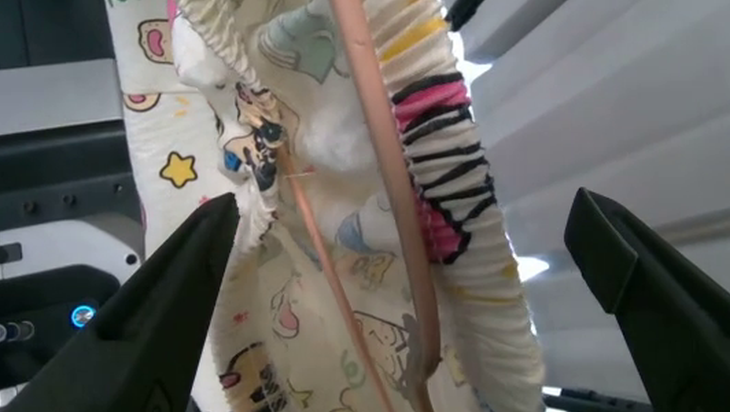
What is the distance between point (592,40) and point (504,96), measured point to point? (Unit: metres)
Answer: 0.28
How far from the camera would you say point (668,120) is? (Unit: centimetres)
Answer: 81
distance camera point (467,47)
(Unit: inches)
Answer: 51
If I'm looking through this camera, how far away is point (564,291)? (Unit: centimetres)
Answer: 109
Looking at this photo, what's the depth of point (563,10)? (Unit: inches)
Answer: 41
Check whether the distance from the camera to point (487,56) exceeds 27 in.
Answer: Yes
